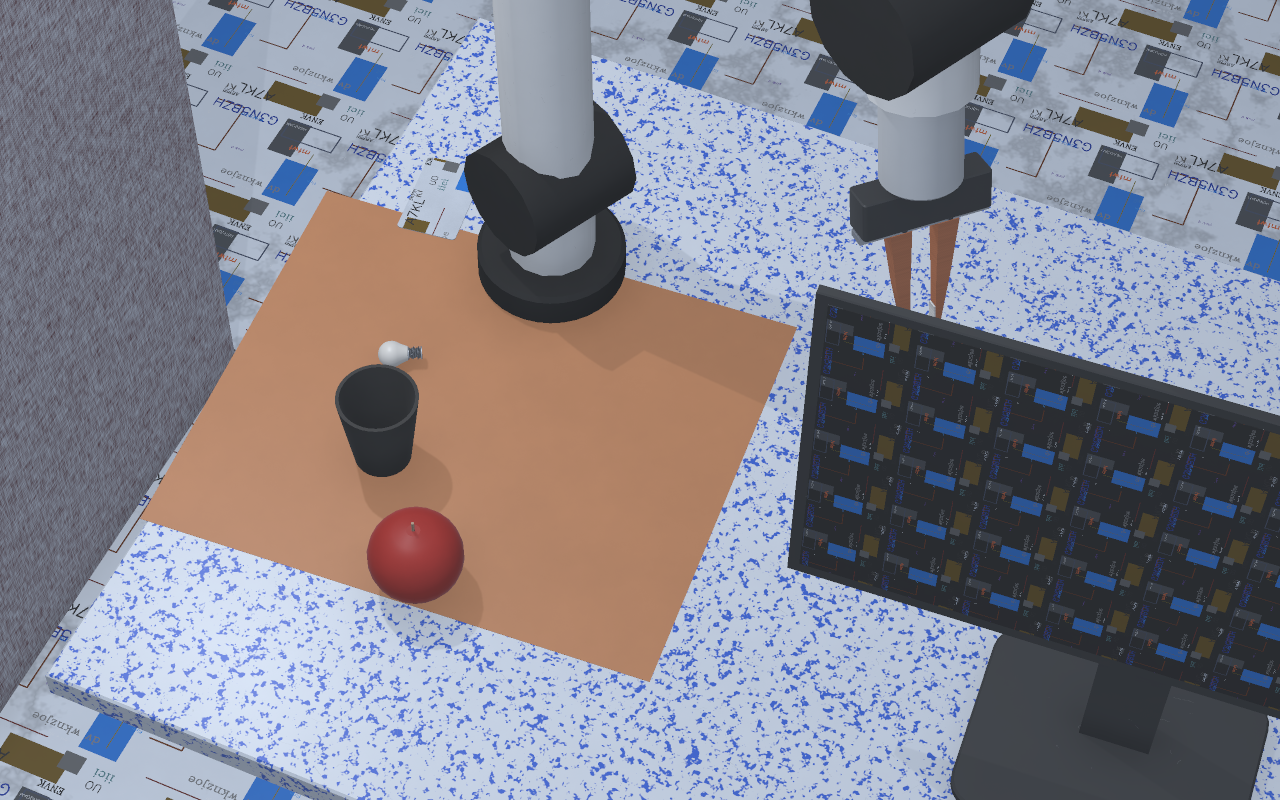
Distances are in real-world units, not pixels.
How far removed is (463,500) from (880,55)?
2.180 feet

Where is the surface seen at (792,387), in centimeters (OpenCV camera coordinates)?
(12.9, -1.1, 229.7)

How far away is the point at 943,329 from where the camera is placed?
5.754ft

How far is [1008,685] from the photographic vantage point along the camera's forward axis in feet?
6.94

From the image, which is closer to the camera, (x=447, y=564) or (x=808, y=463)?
(x=808, y=463)

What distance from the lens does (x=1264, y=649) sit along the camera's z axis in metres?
1.90

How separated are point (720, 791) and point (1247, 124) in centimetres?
170.5

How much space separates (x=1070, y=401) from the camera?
1765mm

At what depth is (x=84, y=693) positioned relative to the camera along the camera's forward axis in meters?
2.12

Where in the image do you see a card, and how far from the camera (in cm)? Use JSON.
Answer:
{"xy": [438, 200], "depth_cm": 241.3}

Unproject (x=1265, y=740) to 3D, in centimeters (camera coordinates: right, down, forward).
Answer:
(48.2, 26.2, 209.1)

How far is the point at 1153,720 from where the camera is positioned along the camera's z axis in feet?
6.70

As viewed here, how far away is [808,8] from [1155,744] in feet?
5.57

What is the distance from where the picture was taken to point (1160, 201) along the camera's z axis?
3.39 metres

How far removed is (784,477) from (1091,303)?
0.33m

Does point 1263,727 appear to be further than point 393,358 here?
No

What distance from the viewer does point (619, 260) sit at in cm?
233.3

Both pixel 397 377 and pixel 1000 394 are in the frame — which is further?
pixel 397 377
